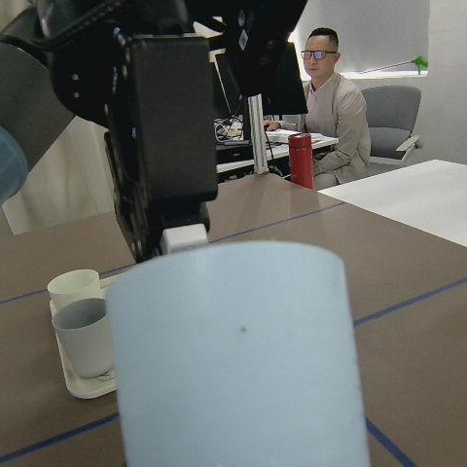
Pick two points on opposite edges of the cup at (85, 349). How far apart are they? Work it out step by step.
Actual size ≈ 10.1 cm
Edges: (76, 300), (91, 377)
Apparent size = √((91 - 76)² + (377 - 300)²) = 78 px
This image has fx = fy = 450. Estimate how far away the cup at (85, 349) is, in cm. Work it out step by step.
Distance from the camera = focal length · actual size / apparent size = 450 · 10.1 / 78 = 58.3 cm
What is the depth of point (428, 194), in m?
1.32
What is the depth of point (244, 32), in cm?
25.1
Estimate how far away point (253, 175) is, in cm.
140.7
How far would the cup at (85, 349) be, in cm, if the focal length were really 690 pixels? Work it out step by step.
Distance from the camera = focal length · actual size / apparent size = 690 · 10.1 / 78 = 89.3 cm
